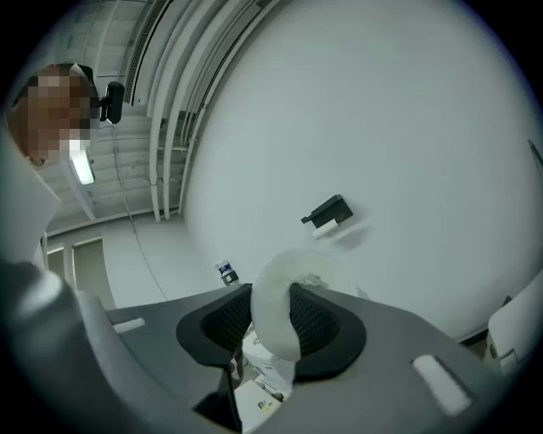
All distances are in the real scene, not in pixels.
| distance from the spot at 244,295 to the spot at 159,230 | 246.1 centimetres |
| farther object (the spot at 244,295 | the spot at 347,125) | the spot at 347,125 |
| depth to the spot at 321,141 | 47.2 centimetres |
| Euclidean the spot at 204,228–the spot at 347,125 | 160.2 centimetres |
| the spot at 159,230 z distance from camera | 171.6 centimetres |
| measured depth of the spot at 204,228 | 143.9 centimetres |
